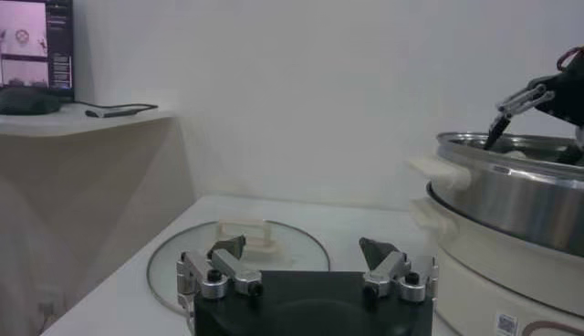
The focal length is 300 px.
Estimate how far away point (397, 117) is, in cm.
67.6
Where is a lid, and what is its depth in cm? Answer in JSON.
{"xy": [276, 255], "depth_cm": 50.1}
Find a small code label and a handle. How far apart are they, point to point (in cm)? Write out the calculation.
Small code label: pixel (505, 322), depth: about 28.5 cm
Handle: pixel (447, 174), depth: about 31.4 cm
Difference in the image plane: about 14.7 cm
Depth difference = 31.4 - 28.5 = 2.9 cm
Straight-line distance = sqrt(difference in the image plane^2 + depth difference^2) = sqrt(14.7^2 + 2.9^2) = 15.0 cm
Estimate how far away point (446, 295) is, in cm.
34.4
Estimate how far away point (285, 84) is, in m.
0.685
